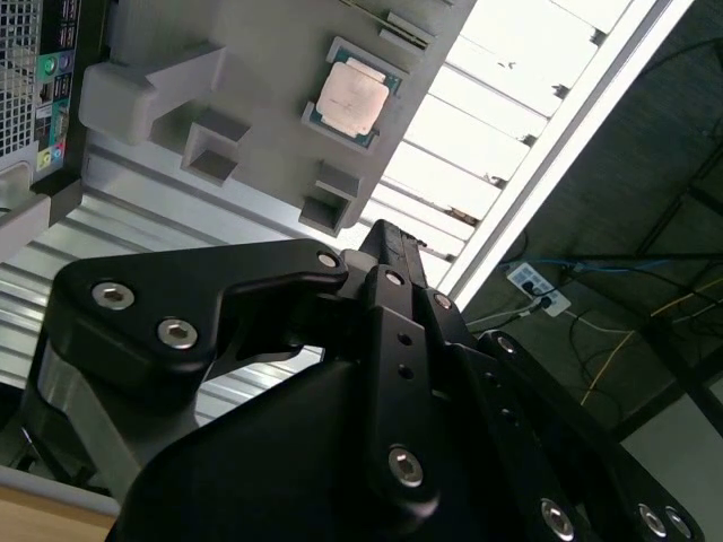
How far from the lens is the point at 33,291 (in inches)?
17.36

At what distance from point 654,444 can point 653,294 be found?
0.62 metres

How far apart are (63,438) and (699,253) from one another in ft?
4.73

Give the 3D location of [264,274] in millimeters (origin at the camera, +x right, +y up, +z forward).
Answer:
(-20, -1, 96)

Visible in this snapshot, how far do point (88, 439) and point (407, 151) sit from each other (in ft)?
1.04

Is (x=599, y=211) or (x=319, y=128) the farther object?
(x=599, y=211)

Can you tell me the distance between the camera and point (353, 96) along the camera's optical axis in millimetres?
313

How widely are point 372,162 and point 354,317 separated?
26.3cm

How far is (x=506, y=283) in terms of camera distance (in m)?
1.37

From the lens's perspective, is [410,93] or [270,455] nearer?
[270,455]

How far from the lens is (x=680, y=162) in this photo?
1.16 metres

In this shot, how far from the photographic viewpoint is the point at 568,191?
1213 mm

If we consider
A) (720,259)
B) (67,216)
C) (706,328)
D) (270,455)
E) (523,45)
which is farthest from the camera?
(706,328)

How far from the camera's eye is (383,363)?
82mm

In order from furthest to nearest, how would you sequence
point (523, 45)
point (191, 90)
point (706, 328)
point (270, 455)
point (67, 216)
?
1. point (706, 328)
2. point (67, 216)
3. point (523, 45)
4. point (191, 90)
5. point (270, 455)

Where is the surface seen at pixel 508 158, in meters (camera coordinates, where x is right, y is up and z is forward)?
(0.118, 0.088, 0.354)

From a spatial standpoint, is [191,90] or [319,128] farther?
[319,128]

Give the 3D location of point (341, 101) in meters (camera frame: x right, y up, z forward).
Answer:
(-0.013, 0.119, 0.315)

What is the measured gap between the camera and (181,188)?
37.8 cm

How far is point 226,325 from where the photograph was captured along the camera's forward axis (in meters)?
0.09

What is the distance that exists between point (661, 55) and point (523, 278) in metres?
0.65

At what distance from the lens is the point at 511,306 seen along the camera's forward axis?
1.42 m

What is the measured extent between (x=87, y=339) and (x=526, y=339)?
1.56 m
